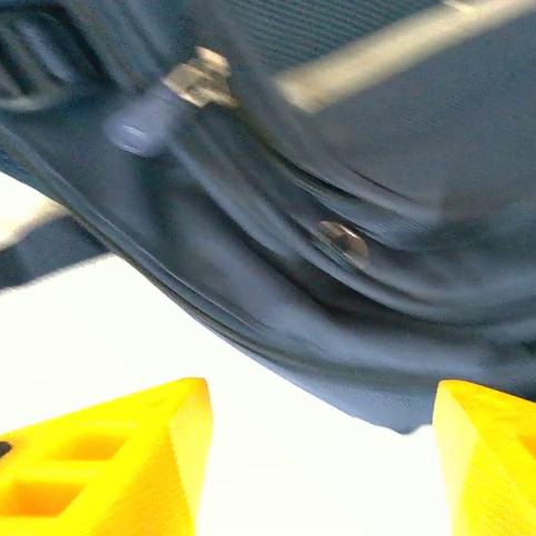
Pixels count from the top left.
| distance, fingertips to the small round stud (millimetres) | 65 |
